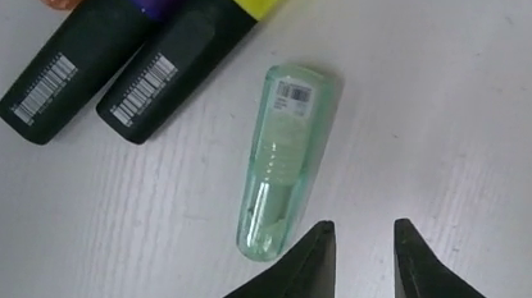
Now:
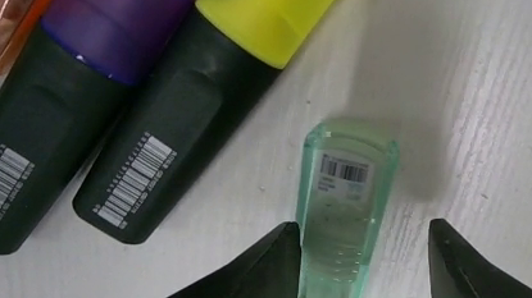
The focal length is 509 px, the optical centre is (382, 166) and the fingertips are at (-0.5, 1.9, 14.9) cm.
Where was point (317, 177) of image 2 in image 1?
[274, 98]
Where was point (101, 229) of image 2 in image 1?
[113, 127]
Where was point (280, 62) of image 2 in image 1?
[257, 14]
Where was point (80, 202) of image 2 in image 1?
[102, 106]
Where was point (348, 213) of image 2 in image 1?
[294, 125]
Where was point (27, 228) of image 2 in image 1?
[59, 123]
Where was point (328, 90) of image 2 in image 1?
[287, 46]
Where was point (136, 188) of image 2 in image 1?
[144, 95]
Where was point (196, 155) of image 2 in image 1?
[191, 74]
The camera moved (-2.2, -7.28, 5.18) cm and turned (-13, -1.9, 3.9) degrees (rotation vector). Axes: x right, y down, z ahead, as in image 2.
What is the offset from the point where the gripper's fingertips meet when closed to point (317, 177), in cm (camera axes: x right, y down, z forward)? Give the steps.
Match in image 1: (274, 98)
Lens distortion: small
Without the rotation = (274, 98) rotated by (13, 1.9, -3.9) degrees = (277, -17)
Disparity in y = -17 - 177 = -194 px
Pixels from centre = -17 - 166 = -183 px
Depth = (focal length * move down - pixels from centre * move ahead) / disparity = (509 * (-7.28) - (-183) * 5.18) / (-194) = (-3705.52 - (-947.94)) / (-194) = -2757.58 / (-194) = 14.2 cm
Right of the camera = (x - centre x) * depth / focal length = (317 - 382) * 14.2 / 509 = -1.8 cm
Down from the camera = (y - centre y) * depth / focal length = (177 - 166) * 14.2 / 509 = 0.3 cm
From the fingertips = (right, down, depth) - fingertips = (-1.8, 0.3, 14.2) - (-0.5, 1.9, 14.9) = (-1.3, -1.6, -0.7) cm
Between the fingers? maybe
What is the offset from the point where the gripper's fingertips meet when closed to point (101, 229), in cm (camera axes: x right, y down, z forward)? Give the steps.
Match in image 1: (113, 127)
Lens distortion: small
Without the rotation = (113, 127) rotated by (13, 1.9, -3.9) degrees = (118, 27)
Disparity in y = 27 - 229 = -202 px
Pixels from centre = 27 - 166 = -139 px
Depth = (focal length * move down - pixels from centre * move ahead) / disparity = (509 * (-7.28) - (-139) * 5.18) / (-202) = (-3705.52 - (-720.02)) / (-202) = -2985.5 / (-202) = 14.8 cm
Right of the camera = (x - centre x) * depth / focal length = (101 - 382) * 14.8 / 509 = -8.2 cm
Down from the camera = (y - centre y) * depth / focal length = (229 - 166) * 14.8 / 509 = 1.8 cm
From the fingertips = (right, down, depth) - fingertips = (-8.2, 1.8, 14.8) - (-0.5, 1.9, 14.9) = (-7.7, -0.1, -0.1) cm
Between the fingers? no
